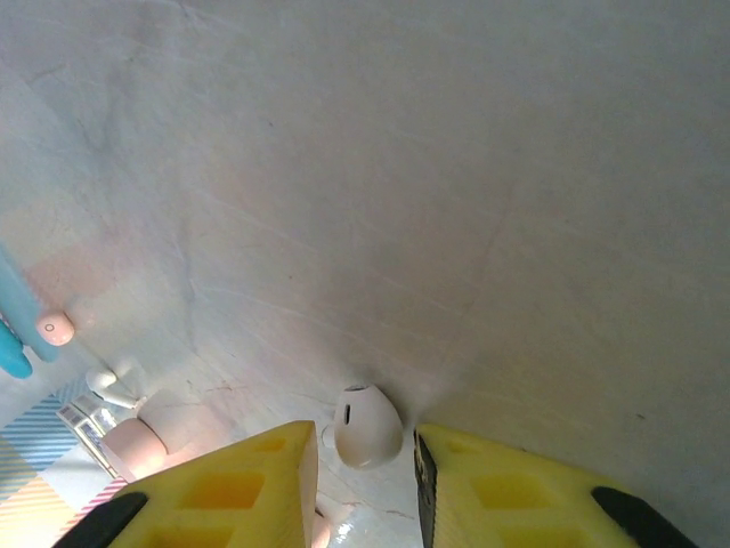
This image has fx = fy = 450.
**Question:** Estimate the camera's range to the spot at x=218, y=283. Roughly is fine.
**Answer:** 111 millimeters.

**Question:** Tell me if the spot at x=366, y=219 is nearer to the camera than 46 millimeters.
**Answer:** No.

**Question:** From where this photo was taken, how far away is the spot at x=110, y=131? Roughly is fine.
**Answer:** 102 millimeters.

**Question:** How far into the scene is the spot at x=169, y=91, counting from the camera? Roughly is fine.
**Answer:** 80 millimeters.

